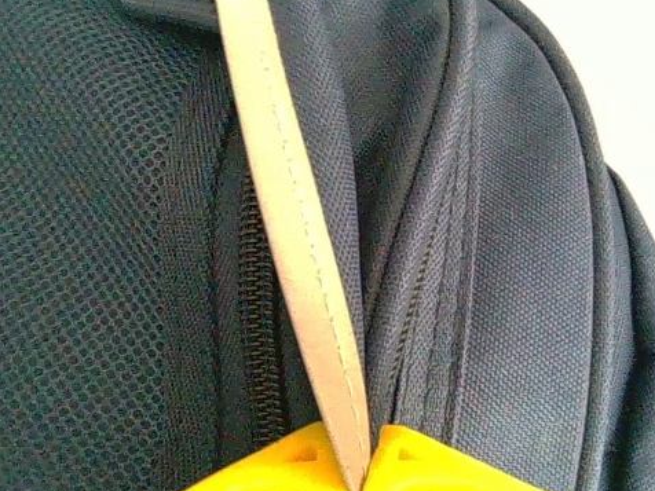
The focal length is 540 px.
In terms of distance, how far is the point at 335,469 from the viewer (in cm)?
7.4

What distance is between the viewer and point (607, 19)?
2.162ft

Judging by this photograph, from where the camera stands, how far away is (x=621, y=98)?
651mm

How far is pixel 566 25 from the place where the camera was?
2.303 feet

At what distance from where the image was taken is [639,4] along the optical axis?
0.630 m

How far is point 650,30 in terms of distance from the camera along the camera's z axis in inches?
24.47

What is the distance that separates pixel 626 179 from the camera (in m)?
0.650

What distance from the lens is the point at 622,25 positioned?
2.116 feet

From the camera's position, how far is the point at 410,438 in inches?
3.28
